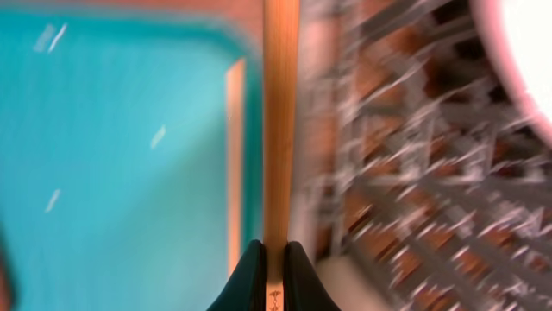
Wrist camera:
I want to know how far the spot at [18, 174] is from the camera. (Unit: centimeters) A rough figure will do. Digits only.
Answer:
21
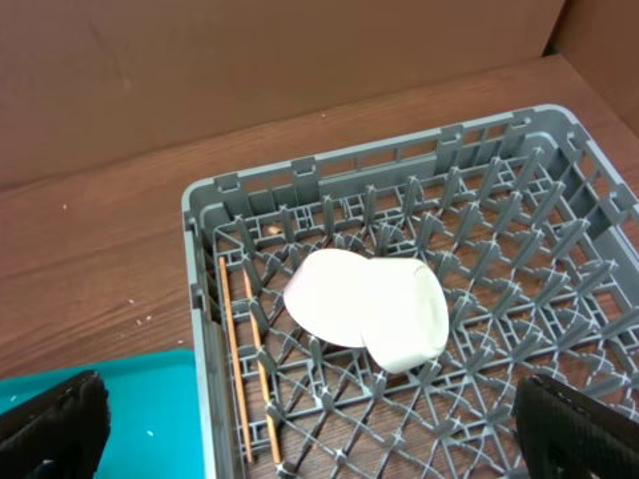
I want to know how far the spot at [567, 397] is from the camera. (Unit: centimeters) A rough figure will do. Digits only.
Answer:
8
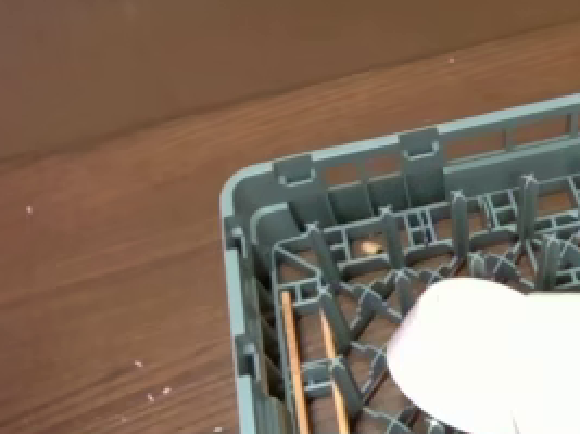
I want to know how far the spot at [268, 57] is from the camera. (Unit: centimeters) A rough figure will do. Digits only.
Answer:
68
